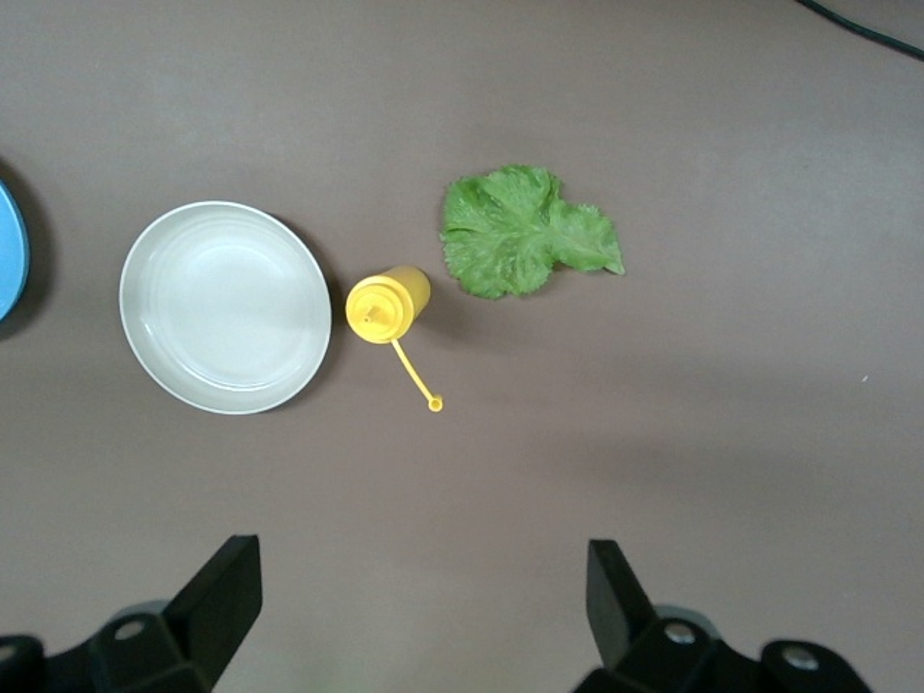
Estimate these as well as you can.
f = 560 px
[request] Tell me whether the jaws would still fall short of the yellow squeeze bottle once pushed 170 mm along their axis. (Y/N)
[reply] Y.
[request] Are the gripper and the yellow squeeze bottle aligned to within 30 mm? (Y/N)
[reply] N.
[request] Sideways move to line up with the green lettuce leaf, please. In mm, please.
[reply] 53 right
